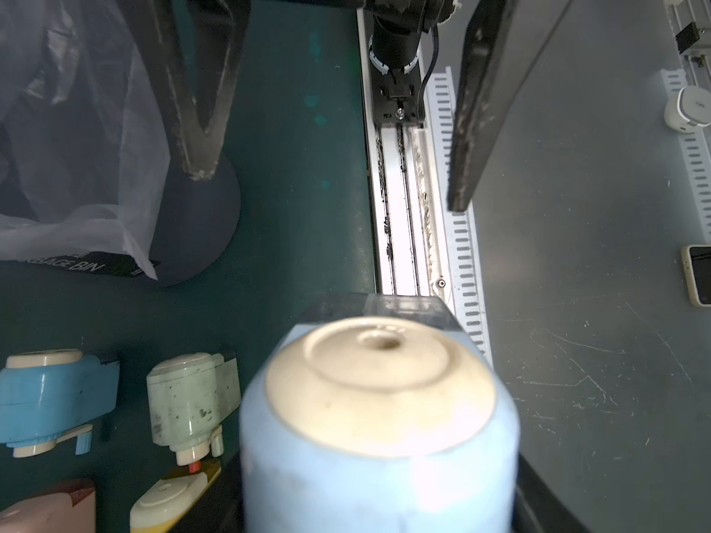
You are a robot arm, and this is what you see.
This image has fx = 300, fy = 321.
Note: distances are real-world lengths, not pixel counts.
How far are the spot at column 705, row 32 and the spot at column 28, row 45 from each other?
74.7 centimetres

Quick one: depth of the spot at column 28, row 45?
11.4 centimetres

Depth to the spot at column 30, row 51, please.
11.5 centimetres

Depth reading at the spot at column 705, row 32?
40.3 centimetres

